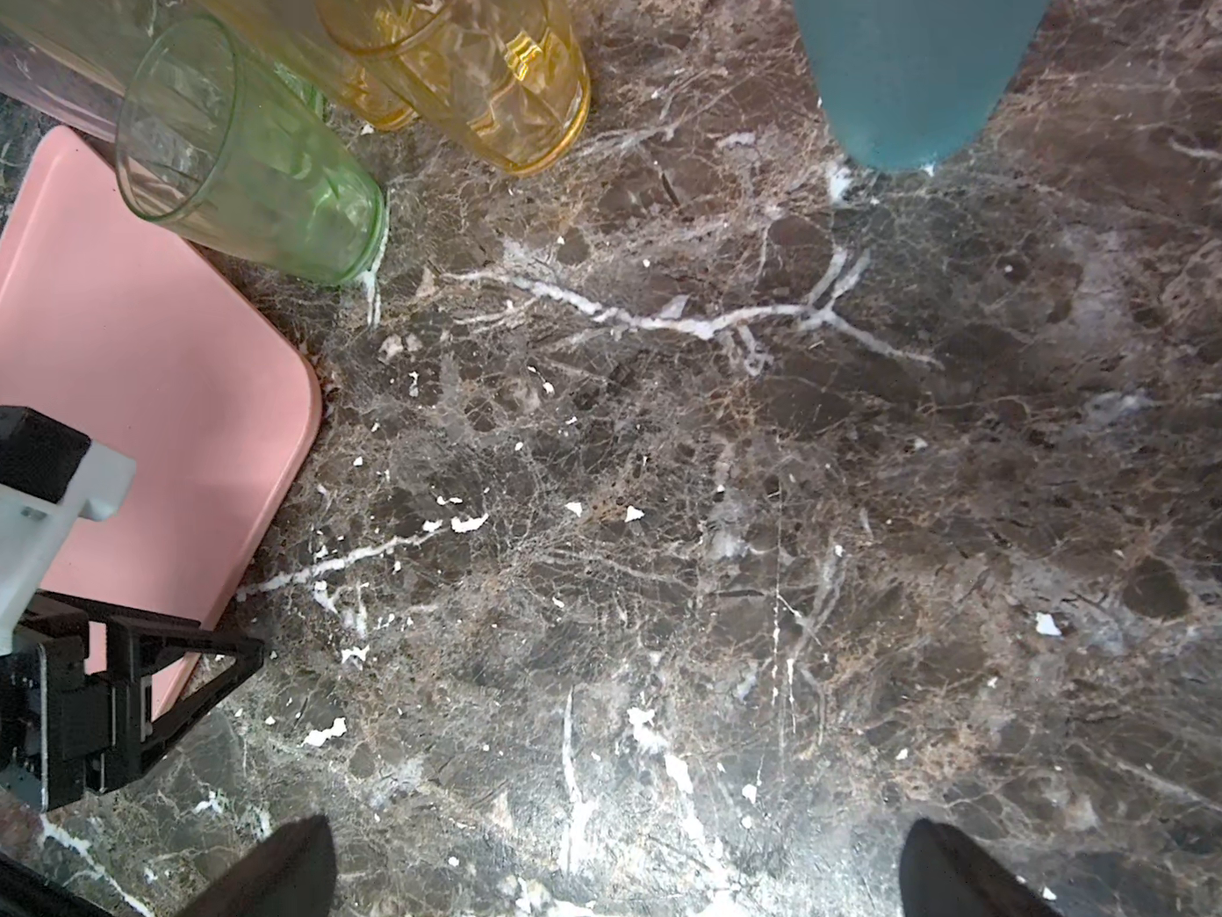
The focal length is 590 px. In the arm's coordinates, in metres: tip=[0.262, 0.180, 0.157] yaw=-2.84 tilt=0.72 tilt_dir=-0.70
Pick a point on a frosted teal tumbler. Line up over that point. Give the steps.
Frosted teal tumbler: pixel (915, 39)
Spot straight below the gripper: (771, 701)
Error right in the image ≈ 0.058 m
Error up in the image ≈ 0.172 m
Image right, in the arm's axes = (cos(yaw), sin(yaw)) = (cos(-2.84), sin(-2.84)) = (-0.955, -0.297)
Image up, in the arm's axes = (-sin(yaw), cos(yaw)) = (0.297, -0.955)
Move = error right * image right + error up * image up = 0.058 * (-0.955, -0.297) + 0.172 * (0.297, -0.955) = (-0.004, -0.181) m
Goal = tip + move = (0.262, 0.180) + (-0.004, -0.181) = (0.258, -0.001) m
Distance to move = sqrt((-0.004)^2 + (-0.181)^2) = 0.181 m
Already lined up (within 0.02 m)? 0.181 >= 0.02, so no
